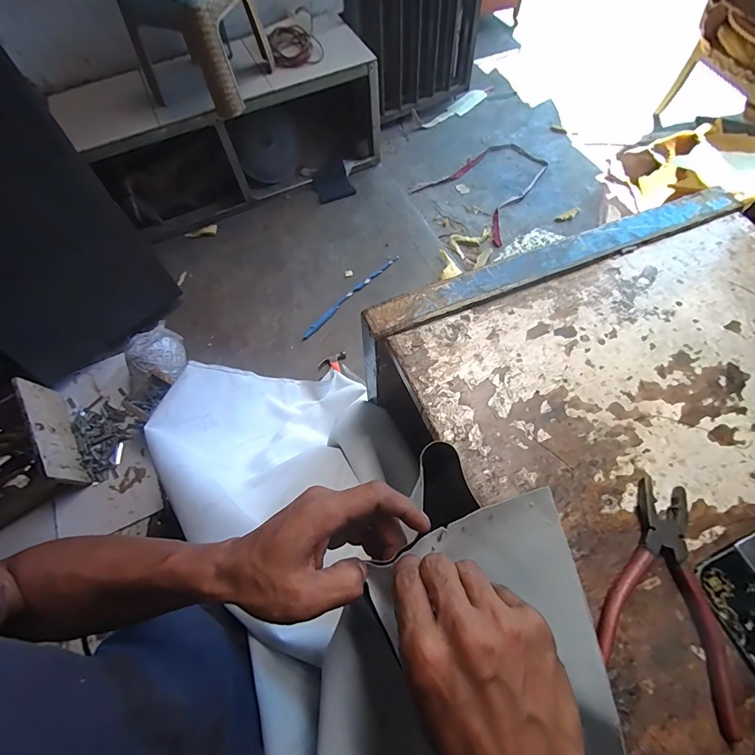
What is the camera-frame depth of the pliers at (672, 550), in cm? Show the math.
Edges: (674, 487), (740, 739)
Actual span across the line of sight ≈ 23.6 cm
Apparent span = √((740 − 674)² + (739 − 487)²) = 260 px
Focal length ≈ 380 px
Depth = focal length × actual span / apparent span = 380 × 23.6 / 260 = 34.5 cm
